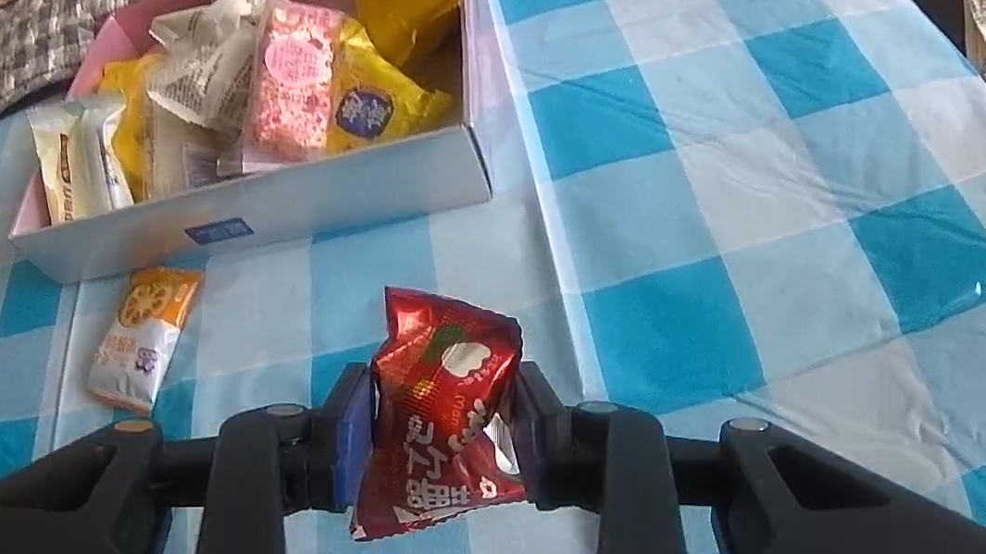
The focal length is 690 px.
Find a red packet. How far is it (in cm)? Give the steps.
Pixel: (440, 415)
Edge pixels: (436, 524), (465, 303)
Apparent size = sqrt((465 - 436)**2 + (524 - 303)**2) = 223 px
Physical size ~ 4.5 cm
Depth = focal length * physical size / apparent size = 690 * 4.5 / 223 = 13.9 cm
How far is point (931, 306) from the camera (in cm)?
20.5
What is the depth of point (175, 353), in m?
0.295
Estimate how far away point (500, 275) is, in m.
0.270
